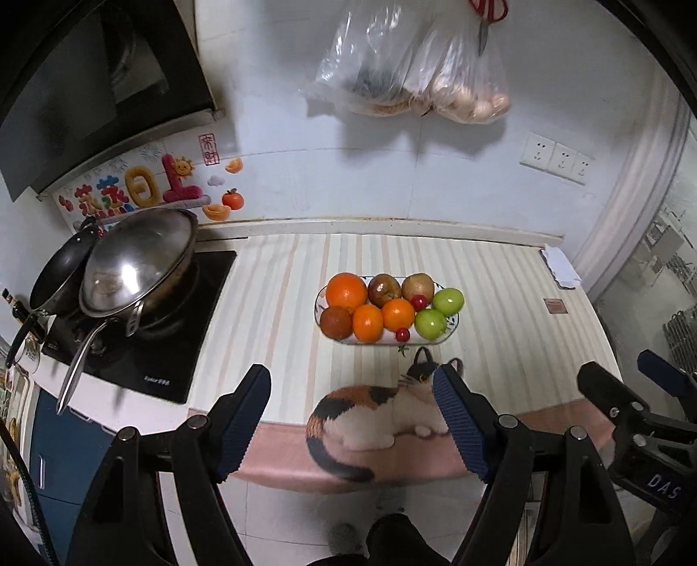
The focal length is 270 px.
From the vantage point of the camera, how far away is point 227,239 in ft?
2.226

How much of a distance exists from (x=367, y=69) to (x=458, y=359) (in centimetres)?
51.7

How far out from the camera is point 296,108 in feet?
1.429

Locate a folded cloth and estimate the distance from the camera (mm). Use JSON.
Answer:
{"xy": [561, 266], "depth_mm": 599}

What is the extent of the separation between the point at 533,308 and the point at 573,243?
1.316ft

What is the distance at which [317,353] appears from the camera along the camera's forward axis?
47.2cm

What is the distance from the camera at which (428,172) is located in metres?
0.552

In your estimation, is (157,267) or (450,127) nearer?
(157,267)

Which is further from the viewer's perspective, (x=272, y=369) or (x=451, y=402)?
(x=272, y=369)

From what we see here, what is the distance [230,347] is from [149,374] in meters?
0.197

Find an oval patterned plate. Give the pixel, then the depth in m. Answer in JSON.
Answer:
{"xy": [453, 325], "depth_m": 0.480}

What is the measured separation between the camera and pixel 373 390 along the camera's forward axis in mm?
428

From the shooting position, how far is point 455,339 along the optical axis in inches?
19.24

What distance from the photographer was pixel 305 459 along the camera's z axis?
350 millimetres

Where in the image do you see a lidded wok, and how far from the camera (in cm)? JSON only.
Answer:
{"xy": [139, 266], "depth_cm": 37.6}

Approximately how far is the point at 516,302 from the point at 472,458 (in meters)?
0.594

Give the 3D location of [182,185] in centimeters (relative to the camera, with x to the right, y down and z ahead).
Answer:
(-43.5, -28.6, 55.1)

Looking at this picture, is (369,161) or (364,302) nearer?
(364,302)

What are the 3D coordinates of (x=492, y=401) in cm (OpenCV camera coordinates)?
(25.6, 19.0, 40.5)

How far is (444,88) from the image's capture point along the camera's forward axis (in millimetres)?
322
